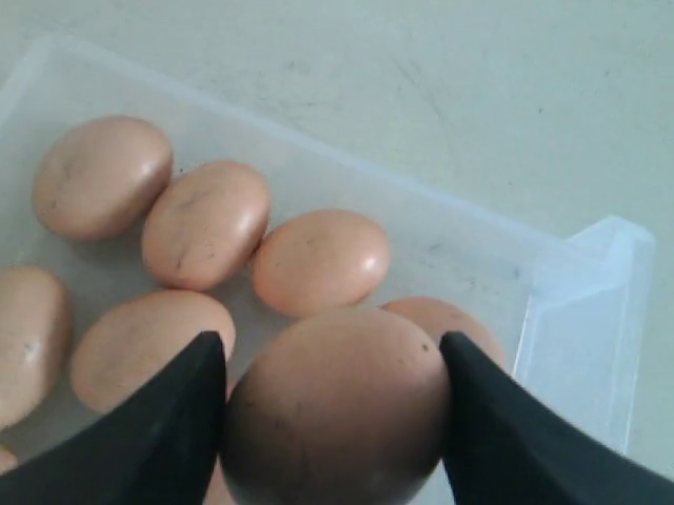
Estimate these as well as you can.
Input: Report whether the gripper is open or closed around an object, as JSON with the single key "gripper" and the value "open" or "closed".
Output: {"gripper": "closed"}
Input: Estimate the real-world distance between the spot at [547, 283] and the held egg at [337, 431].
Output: 207 millimetres
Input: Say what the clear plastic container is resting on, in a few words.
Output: A pale, flat surface.
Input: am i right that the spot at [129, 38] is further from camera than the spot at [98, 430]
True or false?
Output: true
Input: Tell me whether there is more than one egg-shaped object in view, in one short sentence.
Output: Yes, there are several egg-shaped objects in view.
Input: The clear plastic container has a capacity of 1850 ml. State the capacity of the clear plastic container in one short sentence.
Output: The clear plastic container has a capacity of 1850 ml.
